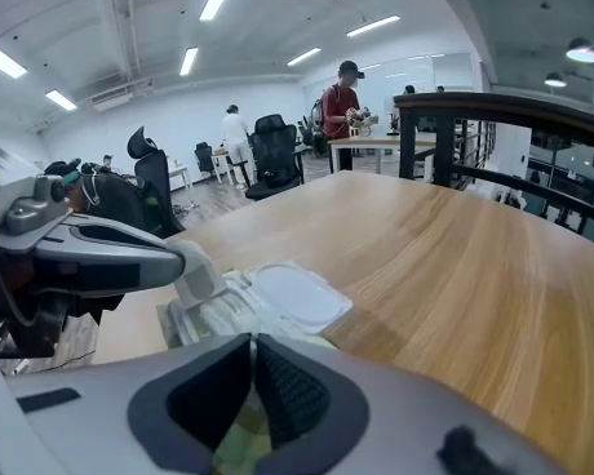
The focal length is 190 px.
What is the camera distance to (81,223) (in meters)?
0.094

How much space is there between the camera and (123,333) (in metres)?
0.180

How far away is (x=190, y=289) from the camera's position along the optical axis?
14.2cm

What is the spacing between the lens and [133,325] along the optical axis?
193mm

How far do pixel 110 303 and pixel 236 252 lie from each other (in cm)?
22.6

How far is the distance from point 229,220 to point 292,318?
37.6 centimetres

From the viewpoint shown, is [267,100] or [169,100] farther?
[267,100]

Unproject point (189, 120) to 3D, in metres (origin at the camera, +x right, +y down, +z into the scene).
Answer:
(-2.668, -3.099, 4.127)

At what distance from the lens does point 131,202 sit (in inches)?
28.38

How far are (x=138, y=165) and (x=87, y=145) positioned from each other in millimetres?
4470

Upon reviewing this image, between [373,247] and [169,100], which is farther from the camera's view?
[169,100]

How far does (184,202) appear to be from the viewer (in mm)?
3645

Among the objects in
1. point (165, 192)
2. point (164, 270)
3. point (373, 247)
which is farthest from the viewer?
point (165, 192)

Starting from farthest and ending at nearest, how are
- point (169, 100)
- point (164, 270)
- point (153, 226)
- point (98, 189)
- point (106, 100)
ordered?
point (169, 100)
point (106, 100)
point (153, 226)
point (98, 189)
point (164, 270)

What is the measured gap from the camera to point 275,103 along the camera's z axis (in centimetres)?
527.4

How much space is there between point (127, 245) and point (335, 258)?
254 millimetres

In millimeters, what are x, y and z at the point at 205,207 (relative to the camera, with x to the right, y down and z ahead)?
(-1593, -551, 3181)

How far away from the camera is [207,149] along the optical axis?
14.892 ft

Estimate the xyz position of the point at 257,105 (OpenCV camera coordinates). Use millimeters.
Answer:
(-1001, -3868, 4992)

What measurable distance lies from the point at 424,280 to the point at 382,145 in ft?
5.452

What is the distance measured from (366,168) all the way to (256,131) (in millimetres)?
2910

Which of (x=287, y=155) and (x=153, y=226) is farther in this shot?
(x=287, y=155)

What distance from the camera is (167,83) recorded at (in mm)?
3388
